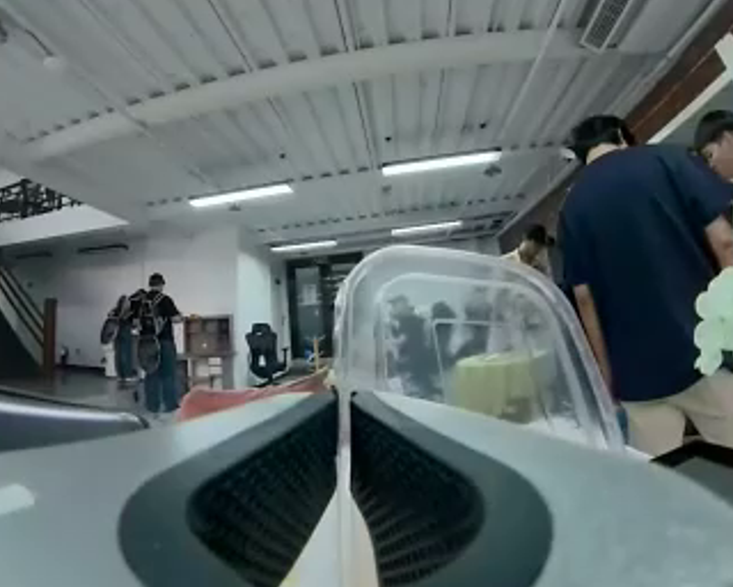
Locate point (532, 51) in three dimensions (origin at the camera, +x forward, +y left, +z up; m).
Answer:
(1.937, -1.215, 1.648)

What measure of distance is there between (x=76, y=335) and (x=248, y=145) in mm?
4248

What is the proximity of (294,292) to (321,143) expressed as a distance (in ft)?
7.690

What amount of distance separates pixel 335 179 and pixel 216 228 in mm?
1888

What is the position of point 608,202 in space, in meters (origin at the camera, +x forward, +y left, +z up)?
(0.819, -0.663, 0.220)

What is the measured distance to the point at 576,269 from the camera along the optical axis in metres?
0.958

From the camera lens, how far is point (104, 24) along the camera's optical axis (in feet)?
4.641

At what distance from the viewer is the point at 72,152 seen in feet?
8.818

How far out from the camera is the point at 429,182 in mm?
4231

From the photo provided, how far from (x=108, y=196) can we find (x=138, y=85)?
219.8 cm

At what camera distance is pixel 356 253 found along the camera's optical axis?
194.71 inches

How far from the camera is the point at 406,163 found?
323.4 cm

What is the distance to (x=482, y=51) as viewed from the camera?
1.957m

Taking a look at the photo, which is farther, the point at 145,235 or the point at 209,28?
the point at 145,235

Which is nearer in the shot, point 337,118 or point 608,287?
point 608,287

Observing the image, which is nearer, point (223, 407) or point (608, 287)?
point (608, 287)

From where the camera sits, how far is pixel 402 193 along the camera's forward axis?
14.708 ft

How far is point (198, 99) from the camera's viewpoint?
215.2 centimetres

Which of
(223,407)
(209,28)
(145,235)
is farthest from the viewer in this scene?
(145,235)

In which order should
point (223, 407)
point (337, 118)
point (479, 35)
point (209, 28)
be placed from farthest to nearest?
point (337, 118) → point (479, 35) → point (209, 28) → point (223, 407)

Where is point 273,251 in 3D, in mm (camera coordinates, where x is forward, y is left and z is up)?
(5032, 1389, 611)

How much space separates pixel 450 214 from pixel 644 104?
113.56 inches

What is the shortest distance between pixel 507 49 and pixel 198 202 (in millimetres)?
3393
